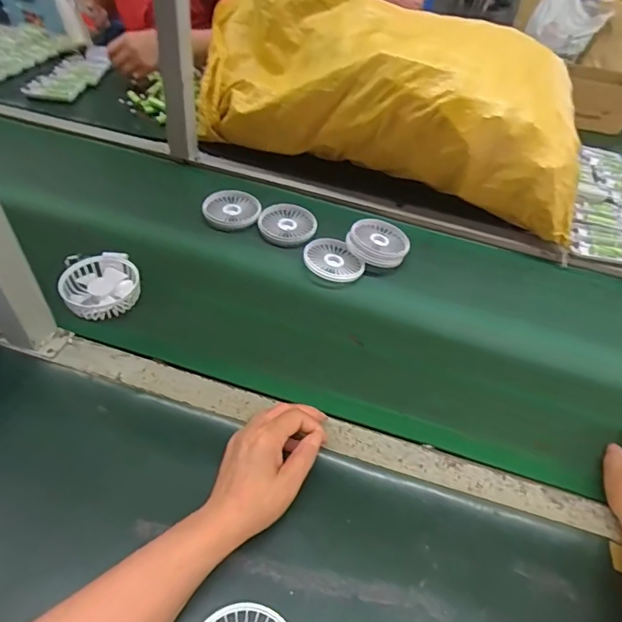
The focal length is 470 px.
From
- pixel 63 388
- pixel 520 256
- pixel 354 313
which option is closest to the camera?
pixel 63 388

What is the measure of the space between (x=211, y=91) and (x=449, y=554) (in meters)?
0.764

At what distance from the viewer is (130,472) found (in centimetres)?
45.1

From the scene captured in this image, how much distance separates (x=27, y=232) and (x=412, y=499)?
470 millimetres

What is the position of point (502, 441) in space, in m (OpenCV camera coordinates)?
(0.276, 0.188, 0.674)

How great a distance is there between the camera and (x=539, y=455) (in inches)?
25.90

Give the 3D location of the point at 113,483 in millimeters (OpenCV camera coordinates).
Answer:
(-190, 165, 447)

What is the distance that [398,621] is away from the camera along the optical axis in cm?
38.0

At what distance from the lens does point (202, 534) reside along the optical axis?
367mm

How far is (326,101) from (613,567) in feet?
2.239

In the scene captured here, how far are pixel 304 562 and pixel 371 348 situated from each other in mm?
318

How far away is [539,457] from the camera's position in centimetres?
65.7

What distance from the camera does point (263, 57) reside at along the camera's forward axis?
33.64 inches

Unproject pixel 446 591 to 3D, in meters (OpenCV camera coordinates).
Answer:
(0.116, 0.238, 0.396)

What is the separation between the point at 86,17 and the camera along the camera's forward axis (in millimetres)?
1057

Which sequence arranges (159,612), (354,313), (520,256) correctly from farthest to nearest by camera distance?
1. (520,256)
2. (354,313)
3. (159,612)

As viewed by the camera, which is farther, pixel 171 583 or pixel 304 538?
pixel 304 538

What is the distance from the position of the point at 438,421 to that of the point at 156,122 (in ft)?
2.425

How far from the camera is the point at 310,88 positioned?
2.360 feet

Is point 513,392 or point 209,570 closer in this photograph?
point 209,570

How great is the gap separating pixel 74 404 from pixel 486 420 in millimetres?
544

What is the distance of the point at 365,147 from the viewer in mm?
756

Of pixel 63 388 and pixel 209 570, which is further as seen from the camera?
pixel 63 388
